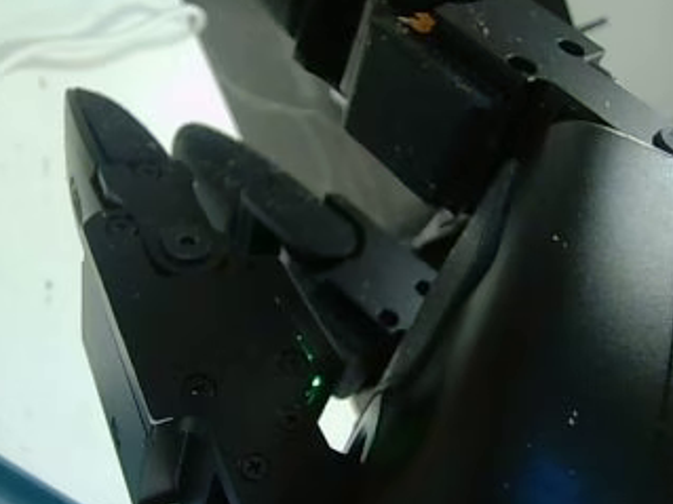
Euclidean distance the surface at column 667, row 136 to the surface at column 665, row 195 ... 20 millimetres
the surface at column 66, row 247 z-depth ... 337 millimetres
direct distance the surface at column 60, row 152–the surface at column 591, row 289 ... 349 millimetres
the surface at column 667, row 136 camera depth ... 85 millimetres
